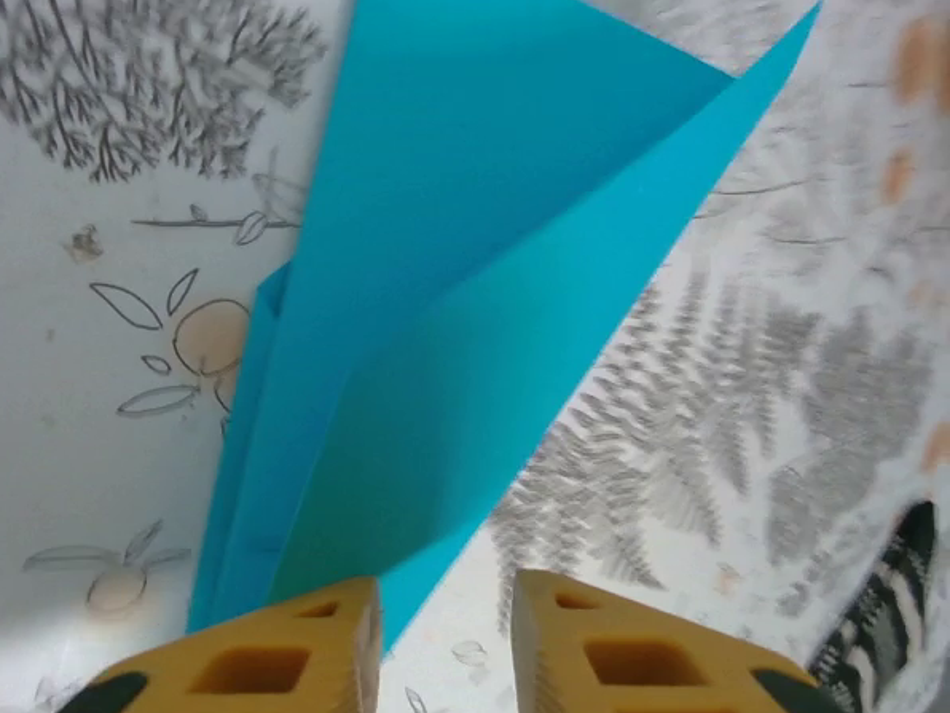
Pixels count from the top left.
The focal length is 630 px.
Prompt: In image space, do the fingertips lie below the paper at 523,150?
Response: Yes.

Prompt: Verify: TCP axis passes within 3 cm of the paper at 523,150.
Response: no

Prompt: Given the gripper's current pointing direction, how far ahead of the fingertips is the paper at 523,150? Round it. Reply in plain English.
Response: Ignoring sideways offset, the paper at 523,150 is ahead of the fingertips along the tool axis by 0.04 m.

